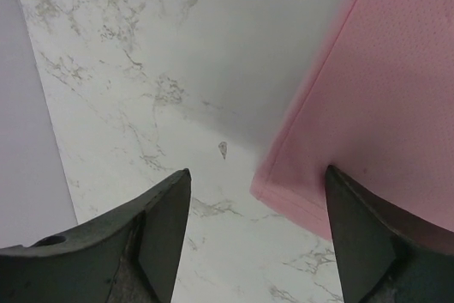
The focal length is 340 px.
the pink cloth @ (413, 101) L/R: right
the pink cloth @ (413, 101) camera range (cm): 11.8
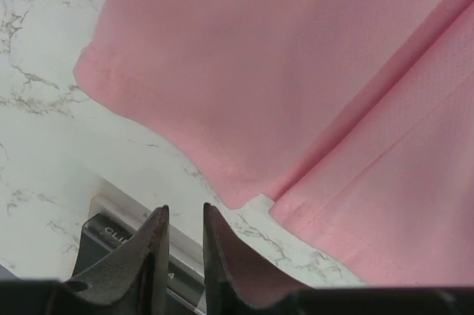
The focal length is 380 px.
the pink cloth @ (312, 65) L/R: right
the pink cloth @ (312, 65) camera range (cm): 16.7
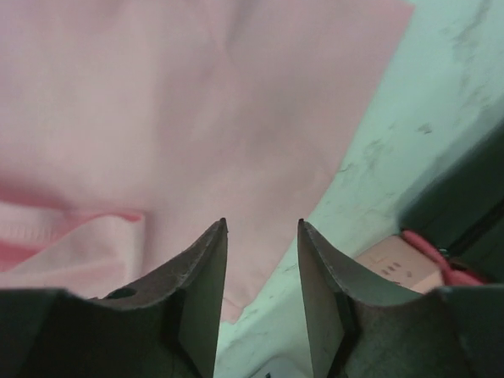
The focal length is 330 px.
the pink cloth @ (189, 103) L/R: left
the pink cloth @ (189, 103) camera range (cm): 21.1
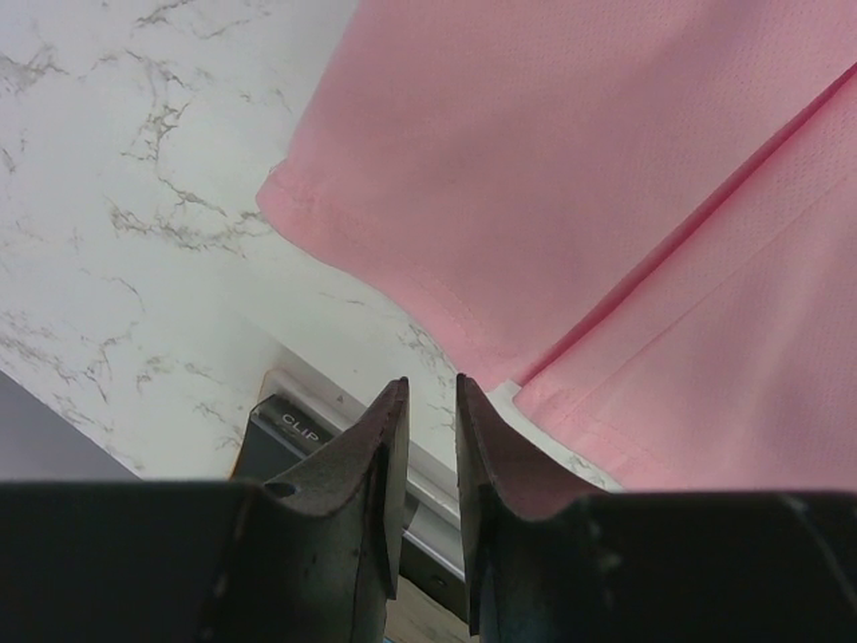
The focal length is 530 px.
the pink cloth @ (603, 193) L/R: right
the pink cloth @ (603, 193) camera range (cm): 16.8
